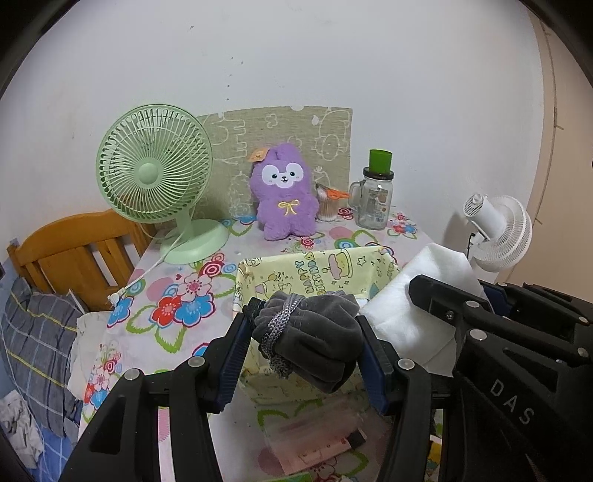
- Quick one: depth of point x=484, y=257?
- From the lens, point x=484, y=257 is about 23.0 inches away.
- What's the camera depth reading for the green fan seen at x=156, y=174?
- From where the picture was taken, the green fan seen at x=156, y=174 is about 11.3 inches away.
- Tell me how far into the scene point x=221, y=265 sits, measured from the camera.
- Point x=221, y=265 appears at a camera distance of 17.0 inches.
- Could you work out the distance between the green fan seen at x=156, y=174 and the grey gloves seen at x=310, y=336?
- The green fan seen at x=156, y=174 and the grey gloves seen at x=310, y=336 are 13.4 inches apart.
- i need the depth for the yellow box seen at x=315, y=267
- The yellow box seen at x=315, y=267 has a depth from the camera of 11.7 inches.
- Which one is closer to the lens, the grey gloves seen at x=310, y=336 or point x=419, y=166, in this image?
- Comparing how far the grey gloves seen at x=310, y=336 and point x=419, y=166 are from the camera, the nearer is the grey gloves seen at x=310, y=336.
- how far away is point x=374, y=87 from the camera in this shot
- The distance from the camera to point x=374, y=87 comes out to 17.3 inches.
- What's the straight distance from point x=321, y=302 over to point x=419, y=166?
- A straight line from point x=321, y=302 to point x=419, y=166 would be 26.5 inches long.
